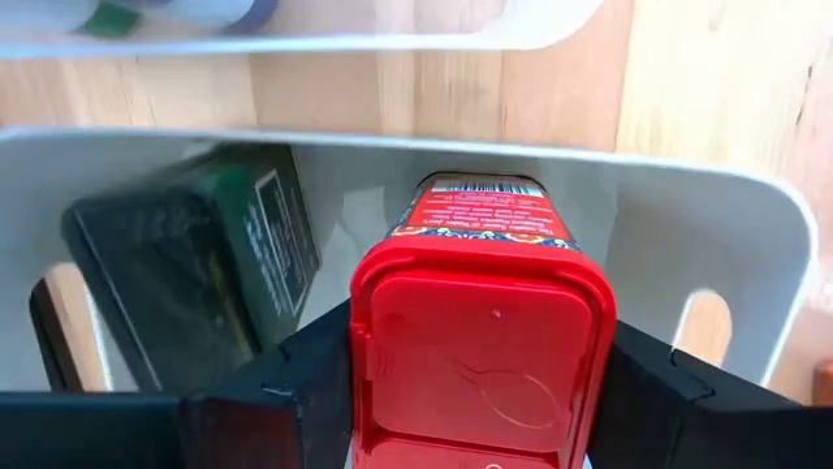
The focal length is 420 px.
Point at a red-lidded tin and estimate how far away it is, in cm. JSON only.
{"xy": [484, 318], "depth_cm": 7.3}
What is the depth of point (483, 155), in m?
0.167
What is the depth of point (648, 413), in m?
0.066
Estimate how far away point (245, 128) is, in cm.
16.0
